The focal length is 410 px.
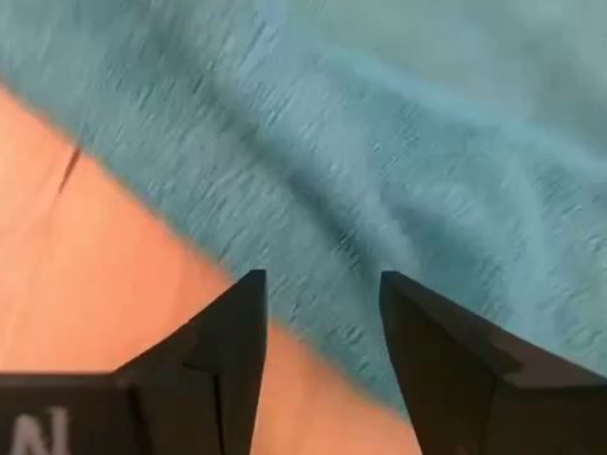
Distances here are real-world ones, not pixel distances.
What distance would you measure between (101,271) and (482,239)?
0.133 meters

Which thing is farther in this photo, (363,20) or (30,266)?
(363,20)

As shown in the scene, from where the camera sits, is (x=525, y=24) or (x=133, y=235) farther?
(x=525, y=24)

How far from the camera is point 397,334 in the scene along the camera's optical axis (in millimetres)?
93

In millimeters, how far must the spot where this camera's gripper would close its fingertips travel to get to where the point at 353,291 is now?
35

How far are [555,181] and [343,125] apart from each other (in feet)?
0.259

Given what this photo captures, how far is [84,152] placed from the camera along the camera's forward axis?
0.470 ft

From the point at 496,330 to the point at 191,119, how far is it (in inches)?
4.69

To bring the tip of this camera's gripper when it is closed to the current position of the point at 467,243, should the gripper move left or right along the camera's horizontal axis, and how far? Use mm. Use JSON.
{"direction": "right", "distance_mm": 53}

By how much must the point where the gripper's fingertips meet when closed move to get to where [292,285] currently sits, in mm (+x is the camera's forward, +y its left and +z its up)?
(32, 8, -1)

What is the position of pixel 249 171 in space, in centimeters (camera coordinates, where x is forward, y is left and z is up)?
(14.6, 1.9, 2.0)

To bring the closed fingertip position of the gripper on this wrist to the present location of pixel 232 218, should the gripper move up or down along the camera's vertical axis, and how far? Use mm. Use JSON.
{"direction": "up", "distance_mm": 22}

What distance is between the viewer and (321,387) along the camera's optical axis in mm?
137

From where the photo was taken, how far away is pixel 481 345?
6.8 centimetres

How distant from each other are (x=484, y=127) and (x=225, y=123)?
94mm

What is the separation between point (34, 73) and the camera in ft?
0.479

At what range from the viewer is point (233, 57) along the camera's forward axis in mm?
151

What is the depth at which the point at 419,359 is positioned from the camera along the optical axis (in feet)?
0.272

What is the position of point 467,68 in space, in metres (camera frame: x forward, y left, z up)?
(0.156, -0.061, 0.059)

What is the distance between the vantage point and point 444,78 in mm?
155

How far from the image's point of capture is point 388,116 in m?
0.152

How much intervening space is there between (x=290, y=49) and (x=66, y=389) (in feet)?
0.473

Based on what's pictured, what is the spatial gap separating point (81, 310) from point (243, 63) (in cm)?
10.5

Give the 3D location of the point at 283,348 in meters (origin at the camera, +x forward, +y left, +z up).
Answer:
(0.138, 0.007, -0.041)
